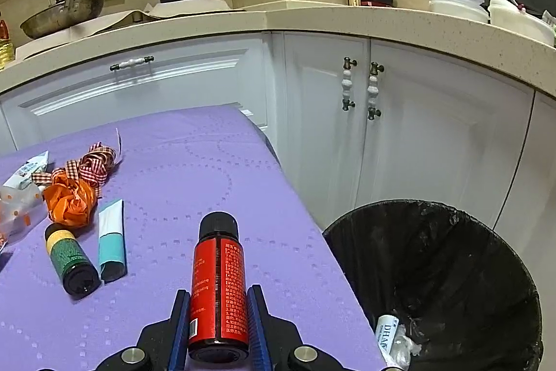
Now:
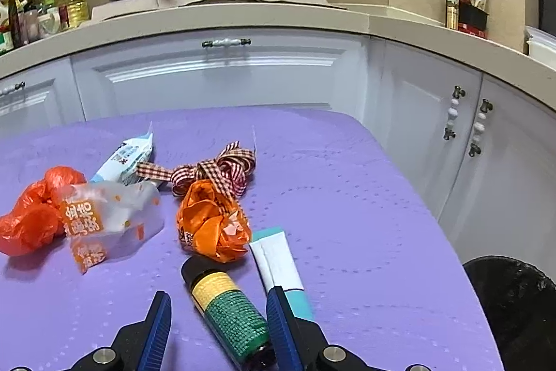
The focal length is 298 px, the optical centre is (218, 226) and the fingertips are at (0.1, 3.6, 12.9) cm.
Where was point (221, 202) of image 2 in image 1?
[73, 185]
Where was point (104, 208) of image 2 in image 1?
[1, 205]
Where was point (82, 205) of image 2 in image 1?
out of view
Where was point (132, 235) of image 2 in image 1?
[21, 222]
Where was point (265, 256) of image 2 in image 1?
[104, 218]
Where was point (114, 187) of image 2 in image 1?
[8, 189]
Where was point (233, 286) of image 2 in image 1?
[67, 237]
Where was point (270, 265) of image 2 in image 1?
[105, 223]
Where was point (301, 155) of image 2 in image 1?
[165, 144]
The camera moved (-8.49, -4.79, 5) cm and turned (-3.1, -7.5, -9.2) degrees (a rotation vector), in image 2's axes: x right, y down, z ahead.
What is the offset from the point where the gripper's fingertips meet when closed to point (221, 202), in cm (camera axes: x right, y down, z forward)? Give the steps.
In image 1: (73, 185)
Lens distortion: too large to triangulate
Depth ≈ 18.2 cm
Right of the camera = (x - centre x) × depth / focal length = (221 - 218) × 18.2 / 298 = 0.2 cm
Down from the camera = (y - centre y) × depth / focal length = (202 - 226) × 18.2 / 298 = -1.5 cm
Offset = (right, down, depth) - fingertips = (0.2, -1.5, 18.2) - (0.1, 3.6, 12.9) = (0.1, -5.1, 5.3) cm
Between the fingers? no
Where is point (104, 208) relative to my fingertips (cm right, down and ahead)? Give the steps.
In image 1: (1, 205)
Lens distortion: too large to triangulate
Depth ≈ 18.2 cm
Right of the camera ≈ -7.3 cm
Down from the camera ≈ -1.2 cm
Offset = (right, down, depth) - fingertips = (-7.3, -1.2, 18.2) - (0.1, 3.6, 12.9) = (-7.4, -4.8, 5.3) cm
Between the fingers? no
